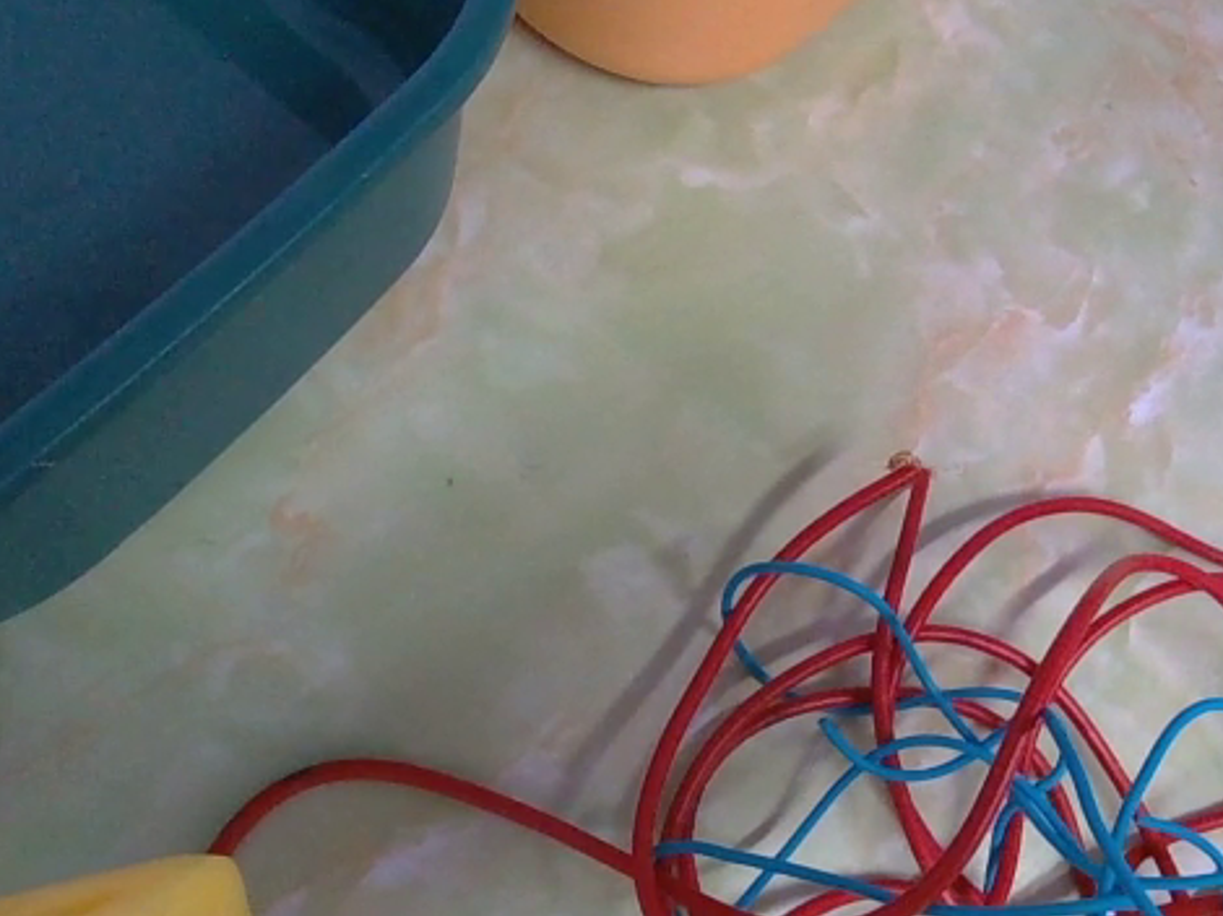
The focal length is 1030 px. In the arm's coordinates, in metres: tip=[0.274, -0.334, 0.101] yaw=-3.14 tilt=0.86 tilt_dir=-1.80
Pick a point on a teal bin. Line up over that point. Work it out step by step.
Teal bin: pixel (173, 167)
Going straight down, the gripper lands at: (639, 855)
Gap right in the picture: about -0.090 m
Gap up in the picture: about 0.114 m
Picture right, in the arm's axes = (cos(yaw), sin(yaw)) = (cos(-3.14), sin(-3.14)) = (-1.000, -0.002)
Picture up, in the arm's axes = (-sin(yaw), cos(yaw)) = (0.002, -1.000)
Move = gap right * picture right + gap up * picture up = -0.090 * (-1.000, -0.002) + 0.114 * (0.002, -1.000) = (0.090, -0.114) m
New position = tip + move = (0.274, -0.334) + (0.090, -0.114) = (0.364, -0.448) m
Distance to move = sqrt(0.090^2 + (-0.114)^2) = 0.145 m
Lined up before the move (within 0.02 m)? 0.145 >= 0.02, so no
